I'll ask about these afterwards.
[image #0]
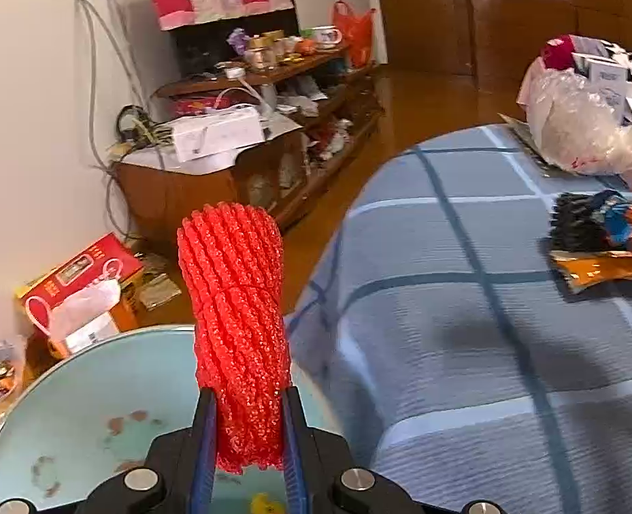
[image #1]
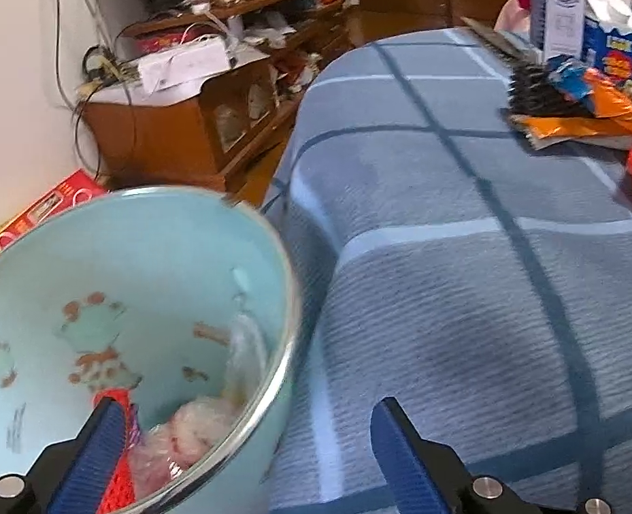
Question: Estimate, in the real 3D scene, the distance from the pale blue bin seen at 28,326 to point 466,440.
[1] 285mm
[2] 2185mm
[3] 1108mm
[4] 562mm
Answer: 1

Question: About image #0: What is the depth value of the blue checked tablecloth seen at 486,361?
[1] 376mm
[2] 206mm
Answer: 2

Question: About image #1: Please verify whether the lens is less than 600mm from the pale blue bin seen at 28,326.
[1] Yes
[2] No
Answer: 1

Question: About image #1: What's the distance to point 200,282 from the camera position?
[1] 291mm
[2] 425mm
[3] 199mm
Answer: 1

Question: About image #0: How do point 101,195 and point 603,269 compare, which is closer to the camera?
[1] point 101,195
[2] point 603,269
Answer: 2

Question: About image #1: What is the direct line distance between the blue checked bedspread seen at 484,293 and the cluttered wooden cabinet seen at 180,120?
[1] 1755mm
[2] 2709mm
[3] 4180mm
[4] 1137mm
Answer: 4

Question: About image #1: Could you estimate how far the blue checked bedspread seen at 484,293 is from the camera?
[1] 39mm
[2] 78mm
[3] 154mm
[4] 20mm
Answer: 3

